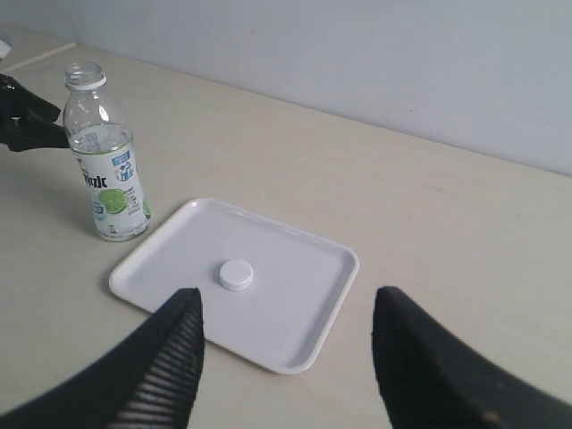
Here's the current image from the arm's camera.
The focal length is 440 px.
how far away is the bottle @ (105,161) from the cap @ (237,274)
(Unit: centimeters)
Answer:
My estimate is 19.7 cm.
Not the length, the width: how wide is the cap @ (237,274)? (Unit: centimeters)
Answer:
Around 4.3 cm, I'd say.
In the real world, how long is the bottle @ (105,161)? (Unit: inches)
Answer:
around 8.7 in
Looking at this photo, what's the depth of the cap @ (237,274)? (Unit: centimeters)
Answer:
Somewhere near 52.7 cm.
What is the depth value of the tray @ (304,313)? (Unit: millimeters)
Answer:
Looks like 507 mm.
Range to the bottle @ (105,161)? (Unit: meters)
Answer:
Roughly 0.488 m.
